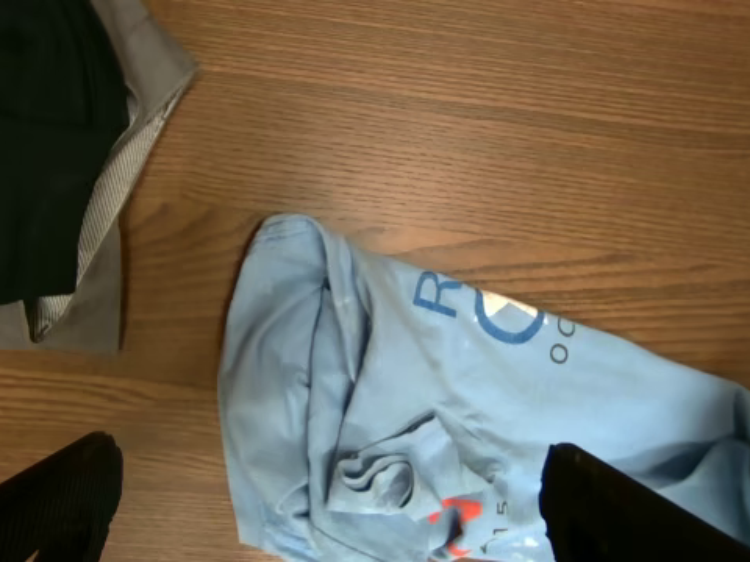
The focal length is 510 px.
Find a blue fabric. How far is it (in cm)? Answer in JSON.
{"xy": [407, 384], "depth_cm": 33.5}
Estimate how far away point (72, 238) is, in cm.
24.6
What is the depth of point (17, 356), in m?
0.34
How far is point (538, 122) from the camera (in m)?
0.36
